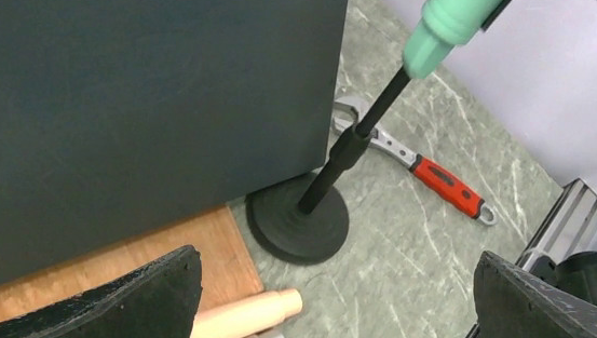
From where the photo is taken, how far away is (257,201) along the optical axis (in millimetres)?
469

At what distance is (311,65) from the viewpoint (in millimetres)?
415

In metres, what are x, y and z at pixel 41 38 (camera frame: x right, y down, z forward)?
(-0.142, -0.072, 0.285)

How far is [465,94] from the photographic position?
70.2 cm

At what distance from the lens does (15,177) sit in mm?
320

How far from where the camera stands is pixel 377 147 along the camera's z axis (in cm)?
57.6

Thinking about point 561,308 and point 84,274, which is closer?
point 561,308

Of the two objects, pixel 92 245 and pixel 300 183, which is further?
pixel 300 183

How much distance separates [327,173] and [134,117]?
163 millimetres

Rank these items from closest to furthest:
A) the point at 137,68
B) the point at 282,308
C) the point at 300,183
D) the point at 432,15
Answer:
the point at 432,15 → the point at 137,68 → the point at 282,308 → the point at 300,183

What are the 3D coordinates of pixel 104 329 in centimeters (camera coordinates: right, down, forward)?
(-3.8, 3.2, 9.4)

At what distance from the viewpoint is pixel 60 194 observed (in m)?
0.344

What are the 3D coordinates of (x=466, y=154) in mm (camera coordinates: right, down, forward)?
(236, -20, 632)

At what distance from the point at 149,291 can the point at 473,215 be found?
1.712ft

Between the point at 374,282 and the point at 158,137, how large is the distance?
262 mm

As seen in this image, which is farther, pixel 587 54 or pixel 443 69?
pixel 443 69

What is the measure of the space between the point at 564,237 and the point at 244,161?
1.540 ft

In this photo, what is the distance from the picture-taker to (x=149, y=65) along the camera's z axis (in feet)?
1.083

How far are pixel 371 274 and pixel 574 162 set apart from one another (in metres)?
0.423

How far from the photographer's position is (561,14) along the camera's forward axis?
0.605 m

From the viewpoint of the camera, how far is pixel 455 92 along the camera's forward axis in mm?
694

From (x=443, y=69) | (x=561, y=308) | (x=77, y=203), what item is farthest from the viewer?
(x=443, y=69)

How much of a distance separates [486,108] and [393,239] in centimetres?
31.0
